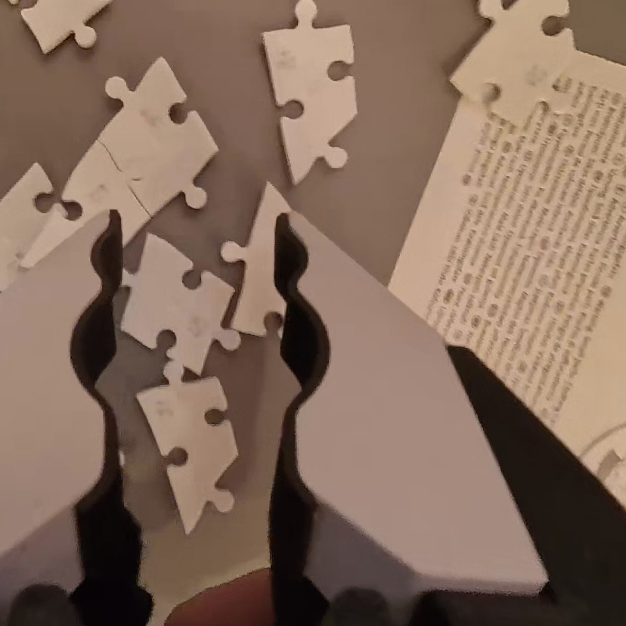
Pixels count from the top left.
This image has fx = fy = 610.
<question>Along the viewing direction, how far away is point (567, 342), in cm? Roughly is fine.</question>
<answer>18 cm</answer>
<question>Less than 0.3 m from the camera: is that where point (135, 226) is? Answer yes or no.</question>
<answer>Yes</answer>
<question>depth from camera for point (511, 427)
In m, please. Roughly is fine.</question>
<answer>0.09 m</answer>
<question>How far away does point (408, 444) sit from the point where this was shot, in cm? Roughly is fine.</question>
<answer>8 cm</answer>
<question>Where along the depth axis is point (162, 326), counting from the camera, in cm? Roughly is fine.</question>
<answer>16 cm</answer>
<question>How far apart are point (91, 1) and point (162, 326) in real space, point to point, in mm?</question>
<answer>91 mm</answer>
